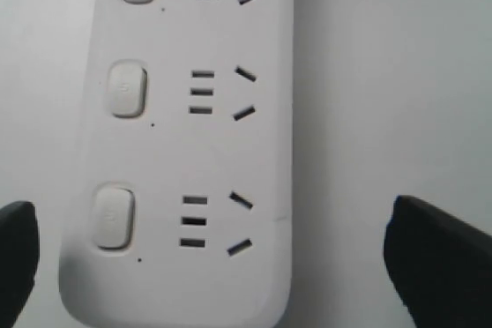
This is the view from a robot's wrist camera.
How big is the sideways gap from the hand to the power strip at column 192, row 143, and which way? Seen from the wrist camera, the power strip at column 192, row 143 is offset from the fingertips by 6 mm left.
Along the tool's pointing axis, how far past the tip is the power strip at column 192, row 143? Ignoring sideways offset, the power strip at column 192, row 143 is ahead of the fingertips along the gripper's axis by 14 mm.
how far up or down should you move the gripper, in its own frame, to line up on the power strip at column 192, row 143? In the eye-in-hand camera, the up/down gap between the gripper's aim and the power strip at column 192, row 143 is 25 mm up.
